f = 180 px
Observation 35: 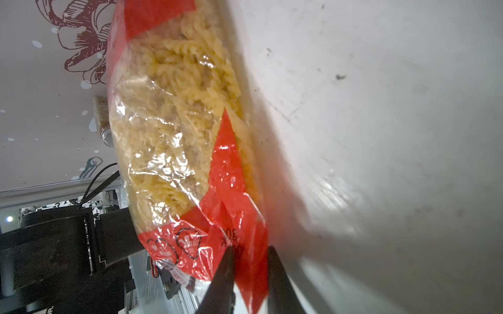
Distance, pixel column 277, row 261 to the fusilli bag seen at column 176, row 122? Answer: 84 millimeters
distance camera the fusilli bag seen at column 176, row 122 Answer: 98 millimeters
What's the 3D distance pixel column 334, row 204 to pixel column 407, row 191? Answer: 24 millimeters
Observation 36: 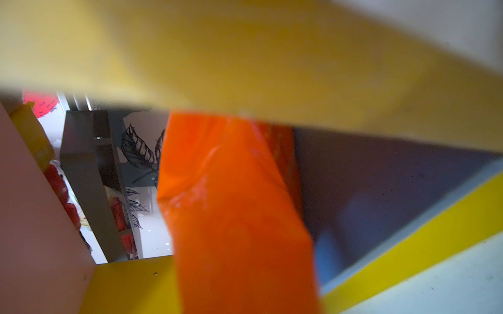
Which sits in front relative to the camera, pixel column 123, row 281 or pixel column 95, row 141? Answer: pixel column 95, row 141
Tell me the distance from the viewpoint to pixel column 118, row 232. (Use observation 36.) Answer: 360 millimeters
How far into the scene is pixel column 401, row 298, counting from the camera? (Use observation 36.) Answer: 183 millimeters
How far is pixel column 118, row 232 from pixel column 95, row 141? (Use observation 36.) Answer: 194 millimeters
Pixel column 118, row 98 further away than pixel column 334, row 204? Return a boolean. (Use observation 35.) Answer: true
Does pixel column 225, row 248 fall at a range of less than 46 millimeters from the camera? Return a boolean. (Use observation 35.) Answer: false
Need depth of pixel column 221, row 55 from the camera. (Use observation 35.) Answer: 94 millimeters
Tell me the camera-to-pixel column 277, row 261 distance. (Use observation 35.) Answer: 81 millimeters
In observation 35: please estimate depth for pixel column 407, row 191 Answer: 54 millimeters
